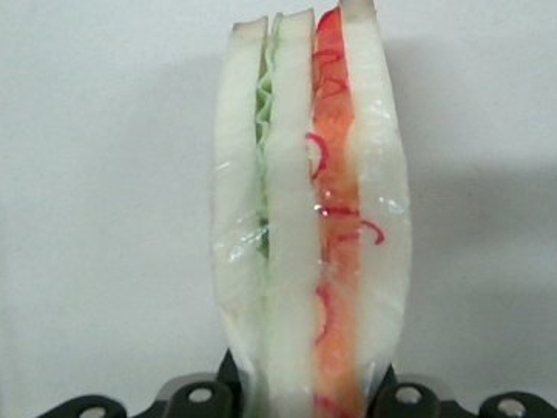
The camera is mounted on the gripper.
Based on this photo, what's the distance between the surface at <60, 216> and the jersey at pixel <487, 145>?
I don't see the jersey anywhere in the frame.
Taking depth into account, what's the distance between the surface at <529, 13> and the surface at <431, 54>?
0.044 metres.
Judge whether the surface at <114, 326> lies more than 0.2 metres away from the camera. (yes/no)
Yes.
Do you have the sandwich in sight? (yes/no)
Yes.
